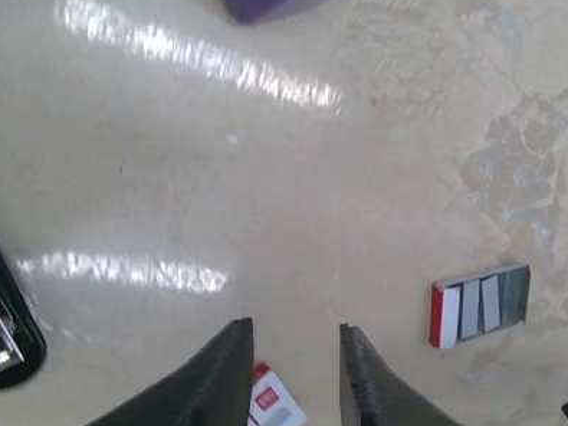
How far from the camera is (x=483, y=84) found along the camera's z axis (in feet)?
0.982

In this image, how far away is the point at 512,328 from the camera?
356 millimetres

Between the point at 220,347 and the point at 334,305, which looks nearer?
the point at 220,347

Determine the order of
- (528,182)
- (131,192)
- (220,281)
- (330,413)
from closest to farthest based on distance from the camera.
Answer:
1. (131,192)
2. (220,281)
3. (330,413)
4. (528,182)

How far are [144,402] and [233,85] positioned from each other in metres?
0.170

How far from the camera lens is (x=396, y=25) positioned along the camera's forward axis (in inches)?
10.50

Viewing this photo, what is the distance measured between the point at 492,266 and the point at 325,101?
0.515 ft

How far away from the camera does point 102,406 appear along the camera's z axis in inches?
9.58

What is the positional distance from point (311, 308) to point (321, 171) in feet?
0.226

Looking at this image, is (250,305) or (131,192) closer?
(131,192)

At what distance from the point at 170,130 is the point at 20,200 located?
0.061 metres

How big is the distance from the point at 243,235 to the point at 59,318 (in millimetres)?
83

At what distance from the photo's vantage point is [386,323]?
0.305m

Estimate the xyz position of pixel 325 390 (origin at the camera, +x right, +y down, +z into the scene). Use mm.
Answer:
(23, 96, 297)

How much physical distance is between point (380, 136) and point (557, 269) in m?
0.179

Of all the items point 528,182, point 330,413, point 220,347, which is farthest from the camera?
point 528,182

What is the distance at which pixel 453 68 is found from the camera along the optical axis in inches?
11.32

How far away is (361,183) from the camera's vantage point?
278 millimetres

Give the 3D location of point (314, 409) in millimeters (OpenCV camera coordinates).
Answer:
(16, 105, 296)

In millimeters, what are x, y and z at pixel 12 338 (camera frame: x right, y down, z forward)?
(-92, 43, 194)

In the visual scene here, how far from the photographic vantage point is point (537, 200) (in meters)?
0.340

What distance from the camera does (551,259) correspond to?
14.13 inches

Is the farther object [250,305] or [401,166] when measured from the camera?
[401,166]
